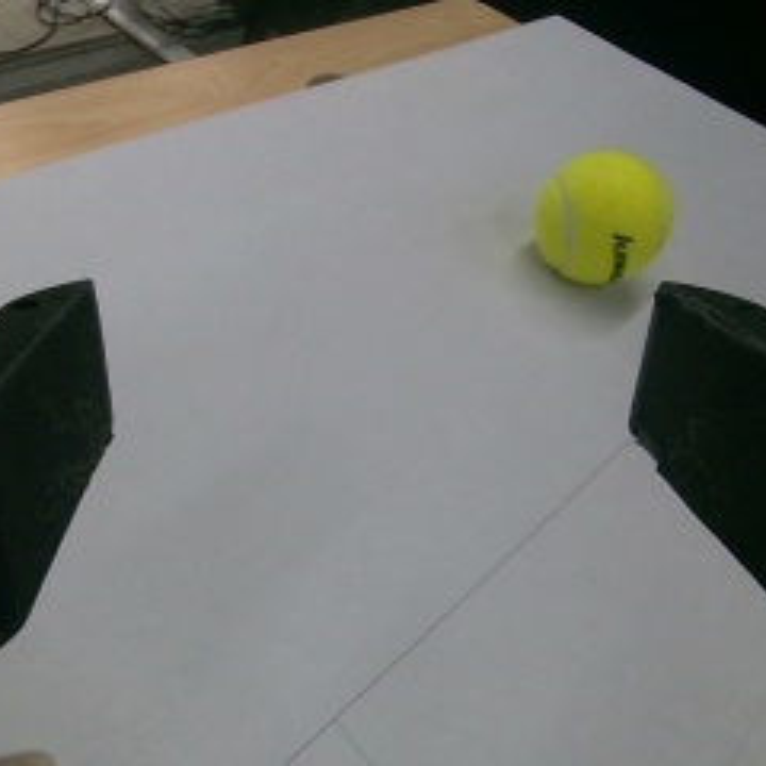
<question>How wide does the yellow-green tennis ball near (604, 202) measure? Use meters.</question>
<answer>The breadth of the yellow-green tennis ball near (604, 202) is about 0.064m.</answer>
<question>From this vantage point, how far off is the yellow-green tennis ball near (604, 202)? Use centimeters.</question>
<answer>Looking through the camera, the yellow-green tennis ball near (604, 202) is about 32.6cm away.</answer>
